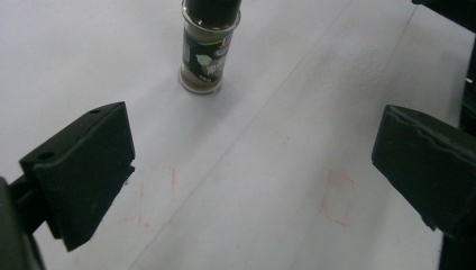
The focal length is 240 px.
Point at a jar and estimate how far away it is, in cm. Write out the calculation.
Pixel: (204, 53)
Edge pixels: (183, 46), (229, 47)
Apparent size = √((229 − 183)² + (47 − 46)²) = 46 px
Physical size ≈ 3.6 cm
Distance = focal length × physical size / apparent size = 240 × 3.6 / 46 = 18.8 cm
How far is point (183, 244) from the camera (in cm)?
16.9
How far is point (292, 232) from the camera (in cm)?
19.0
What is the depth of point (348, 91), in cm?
28.2
